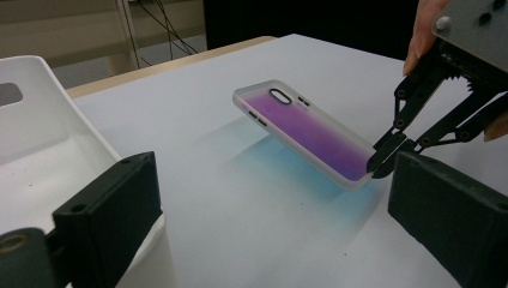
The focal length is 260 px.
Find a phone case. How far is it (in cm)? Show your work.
Position in the image: (321, 141)
Endpoints: (250, 86), (371, 176)
Span in pixels = sqrt((371 - 250)**2 + (176 - 86)**2) = 151 px
Actual span ~ 14.7 cm
Distance from the camera = focal length * actual span / span in pixels = 260 * 14.7 / 151 = 25.3 cm
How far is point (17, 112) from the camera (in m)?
0.259
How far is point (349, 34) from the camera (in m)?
1.045
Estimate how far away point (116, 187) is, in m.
0.068
